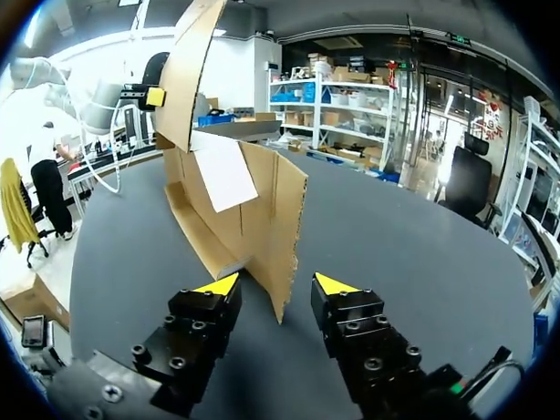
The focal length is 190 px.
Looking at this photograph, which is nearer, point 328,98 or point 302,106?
point 328,98

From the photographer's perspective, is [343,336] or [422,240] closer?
[343,336]

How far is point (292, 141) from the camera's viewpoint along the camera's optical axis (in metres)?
3.160

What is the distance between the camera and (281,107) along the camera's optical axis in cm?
336.2

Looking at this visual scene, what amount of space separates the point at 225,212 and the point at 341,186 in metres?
0.309

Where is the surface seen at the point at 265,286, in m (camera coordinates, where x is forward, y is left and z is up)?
(0.179, 0.014, -0.076)

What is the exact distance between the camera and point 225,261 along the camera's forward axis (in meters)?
0.213

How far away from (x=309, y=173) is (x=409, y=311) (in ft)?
1.333

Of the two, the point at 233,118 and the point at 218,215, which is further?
the point at 233,118

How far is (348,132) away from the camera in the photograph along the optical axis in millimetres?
2404

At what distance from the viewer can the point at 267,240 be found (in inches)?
5.89

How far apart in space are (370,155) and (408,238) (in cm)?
252.5

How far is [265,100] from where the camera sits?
3.377 metres

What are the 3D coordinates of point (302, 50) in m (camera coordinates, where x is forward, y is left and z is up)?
(2.997, -0.480, 3.357)

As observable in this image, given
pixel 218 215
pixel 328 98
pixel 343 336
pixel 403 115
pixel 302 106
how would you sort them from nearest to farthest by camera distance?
pixel 343 336 → pixel 218 215 → pixel 403 115 → pixel 328 98 → pixel 302 106

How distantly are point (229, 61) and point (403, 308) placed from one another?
4.073 metres

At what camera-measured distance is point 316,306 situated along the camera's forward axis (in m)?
0.097

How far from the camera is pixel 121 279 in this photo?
6.30 inches

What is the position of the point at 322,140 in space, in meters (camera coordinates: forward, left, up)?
(2.958, -0.696, 1.134)

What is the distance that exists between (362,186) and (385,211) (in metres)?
0.125

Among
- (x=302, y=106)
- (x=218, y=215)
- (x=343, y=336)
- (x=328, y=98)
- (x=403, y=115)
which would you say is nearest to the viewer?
(x=343, y=336)

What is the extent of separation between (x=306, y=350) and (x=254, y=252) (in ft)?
0.334

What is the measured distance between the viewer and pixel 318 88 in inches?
97.41
